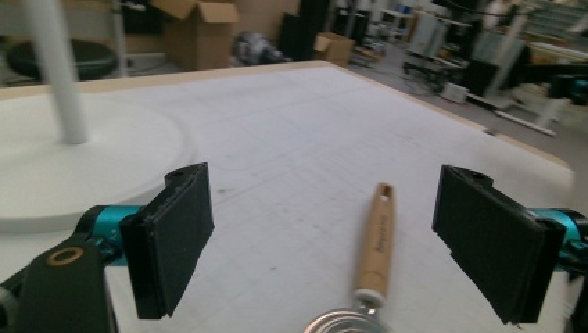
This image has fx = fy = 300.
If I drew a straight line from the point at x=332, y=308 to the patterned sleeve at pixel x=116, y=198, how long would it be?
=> no patterned sleeve in view
